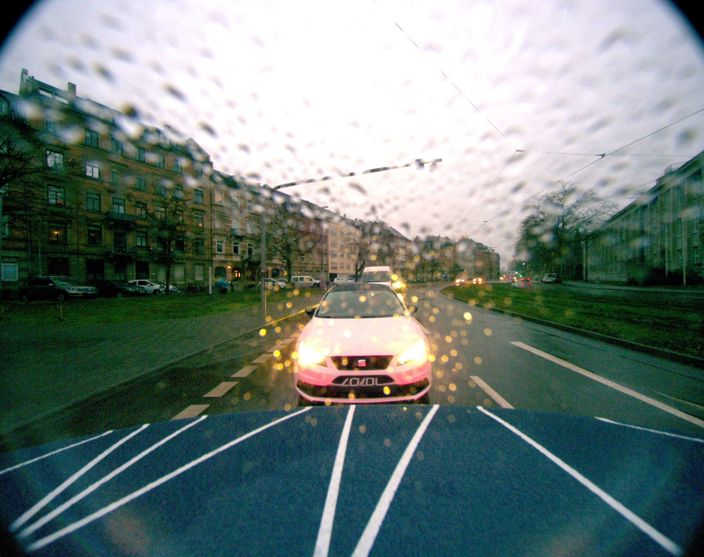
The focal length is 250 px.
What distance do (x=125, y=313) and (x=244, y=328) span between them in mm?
6887

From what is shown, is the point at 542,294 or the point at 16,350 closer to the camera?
the point at 16,350

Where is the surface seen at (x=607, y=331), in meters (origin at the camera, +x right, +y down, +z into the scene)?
(6.66, 1.32, 6.48)

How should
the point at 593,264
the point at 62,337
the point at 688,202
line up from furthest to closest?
1. the point at 593,264
2. the point at 688,202
3. the point at 62,337

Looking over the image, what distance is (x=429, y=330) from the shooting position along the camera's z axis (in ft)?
25.2

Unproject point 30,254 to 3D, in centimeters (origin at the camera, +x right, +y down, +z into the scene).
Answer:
(-2980, -250, 2278)

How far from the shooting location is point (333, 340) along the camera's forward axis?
10.6 ft

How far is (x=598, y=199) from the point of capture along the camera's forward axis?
39059 millimetres

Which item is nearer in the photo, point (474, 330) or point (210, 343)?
point (210, 343)

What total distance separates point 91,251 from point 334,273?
136ft

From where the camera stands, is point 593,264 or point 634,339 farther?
point 593,264

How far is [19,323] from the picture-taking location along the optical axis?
352 inches

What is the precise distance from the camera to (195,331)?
7.81 m

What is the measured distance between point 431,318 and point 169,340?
8692 millimetres

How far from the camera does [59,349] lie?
589cm

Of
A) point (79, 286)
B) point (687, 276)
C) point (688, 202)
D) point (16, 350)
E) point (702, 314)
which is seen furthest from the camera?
point (688, 202)

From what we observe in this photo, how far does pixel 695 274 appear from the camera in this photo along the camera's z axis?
21.6m

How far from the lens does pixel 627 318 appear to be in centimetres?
838

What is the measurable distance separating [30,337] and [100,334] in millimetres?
1494

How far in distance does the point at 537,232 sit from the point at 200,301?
4714cm

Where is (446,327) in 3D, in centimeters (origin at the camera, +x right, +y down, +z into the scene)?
(305, 151, 809)

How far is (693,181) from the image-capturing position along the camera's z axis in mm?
25377

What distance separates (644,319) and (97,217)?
42156mm
